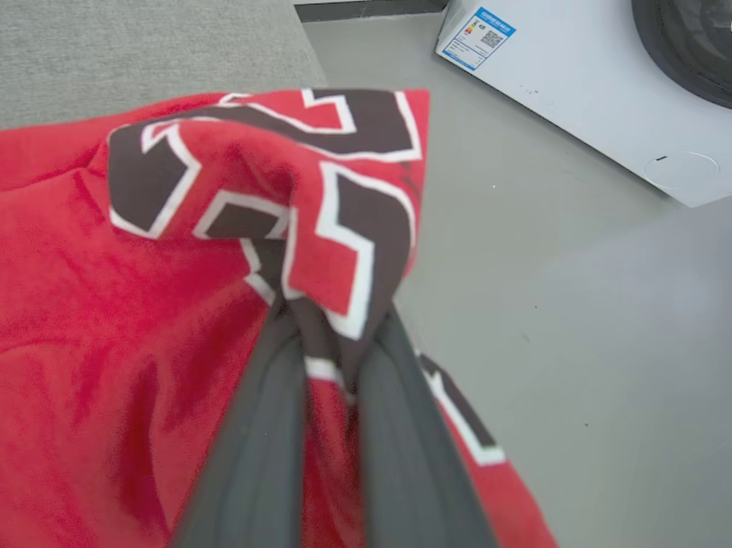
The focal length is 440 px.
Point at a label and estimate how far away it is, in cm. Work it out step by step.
Location: (486, 30)
Edge pixels: (459, 63), (497, 18)
Apparent span = √((497 - 459)² + (63 - 18)²) = 59 px
Physical span ≈ 9.1 cm
Distance = focal length · physical span / apparent span = 440 · 9.1 / 59 = 67.9 cm
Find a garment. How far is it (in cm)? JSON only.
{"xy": [18, 282], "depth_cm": 14.2}
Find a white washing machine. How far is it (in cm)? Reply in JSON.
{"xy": [686, 28], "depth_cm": 51.4}
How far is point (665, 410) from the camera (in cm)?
64.0
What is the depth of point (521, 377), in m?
0.587
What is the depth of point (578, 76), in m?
0.670
